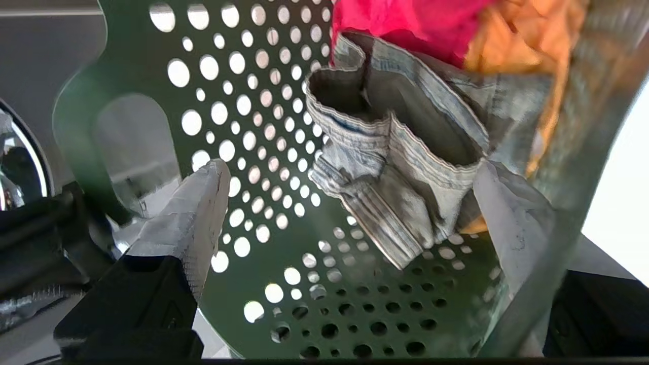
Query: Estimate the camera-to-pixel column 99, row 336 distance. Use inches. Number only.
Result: 2.3
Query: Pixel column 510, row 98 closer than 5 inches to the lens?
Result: no
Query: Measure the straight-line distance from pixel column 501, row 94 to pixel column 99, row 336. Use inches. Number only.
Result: 10.7
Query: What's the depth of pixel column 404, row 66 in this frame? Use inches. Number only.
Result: 10.9
